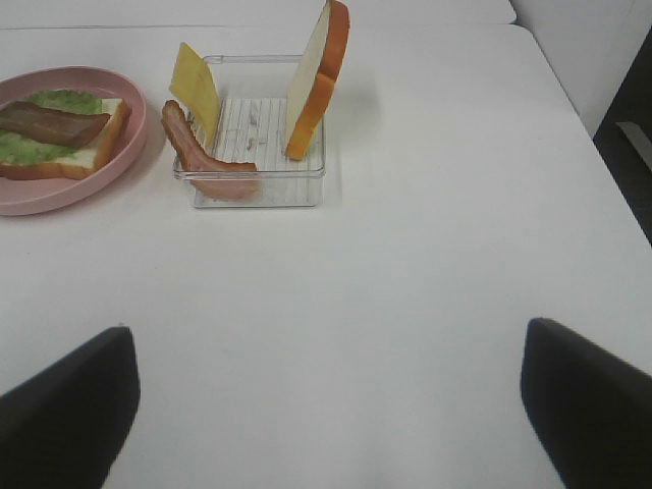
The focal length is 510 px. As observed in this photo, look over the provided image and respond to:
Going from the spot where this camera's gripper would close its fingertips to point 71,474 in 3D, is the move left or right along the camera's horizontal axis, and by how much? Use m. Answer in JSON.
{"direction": "left", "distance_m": 0.045}

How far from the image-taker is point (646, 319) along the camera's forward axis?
0.399 meters

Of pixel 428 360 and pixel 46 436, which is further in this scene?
pixel 428 360

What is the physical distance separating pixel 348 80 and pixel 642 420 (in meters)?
0.573

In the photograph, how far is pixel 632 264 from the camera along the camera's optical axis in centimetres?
43.5

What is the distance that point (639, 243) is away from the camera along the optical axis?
1.473 ft

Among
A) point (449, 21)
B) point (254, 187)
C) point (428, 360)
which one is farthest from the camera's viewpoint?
point (449, 21)

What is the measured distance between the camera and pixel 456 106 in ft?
1.901

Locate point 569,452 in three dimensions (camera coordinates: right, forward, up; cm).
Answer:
(4.8, 10.2, -4.5)

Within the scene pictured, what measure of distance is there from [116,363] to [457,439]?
28.9 centimetres

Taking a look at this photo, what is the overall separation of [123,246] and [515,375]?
33.6cm

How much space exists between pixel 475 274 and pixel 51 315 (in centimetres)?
34.3

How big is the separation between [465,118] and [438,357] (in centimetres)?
29.5

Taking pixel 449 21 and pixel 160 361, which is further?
pixel 449 21

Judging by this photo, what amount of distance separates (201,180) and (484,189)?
0.266 metres

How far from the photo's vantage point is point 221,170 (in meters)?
0.451

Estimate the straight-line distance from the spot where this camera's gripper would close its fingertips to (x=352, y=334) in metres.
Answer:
0.276

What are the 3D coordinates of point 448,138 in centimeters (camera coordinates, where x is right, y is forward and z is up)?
(13.1, 54.4, 9.4)

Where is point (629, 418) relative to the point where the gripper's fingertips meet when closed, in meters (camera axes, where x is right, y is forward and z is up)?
(0.049, -0.037, 0.000)

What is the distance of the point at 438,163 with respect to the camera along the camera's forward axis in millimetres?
518

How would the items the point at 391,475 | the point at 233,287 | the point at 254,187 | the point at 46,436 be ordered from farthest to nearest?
the point at 254,187, the point at 233,287, the point at 391,475, the point at 46,436

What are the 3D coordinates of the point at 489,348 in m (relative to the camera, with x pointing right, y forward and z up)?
(0.122, 0.382, -0.092)

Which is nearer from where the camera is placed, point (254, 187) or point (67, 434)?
point (67, 434)

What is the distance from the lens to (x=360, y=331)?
1.288ft

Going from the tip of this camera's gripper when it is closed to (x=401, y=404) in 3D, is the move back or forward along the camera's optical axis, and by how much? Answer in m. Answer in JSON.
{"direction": "forward", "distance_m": 0.234}

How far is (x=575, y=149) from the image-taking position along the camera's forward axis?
20.92 inches

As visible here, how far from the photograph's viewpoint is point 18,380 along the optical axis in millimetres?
368
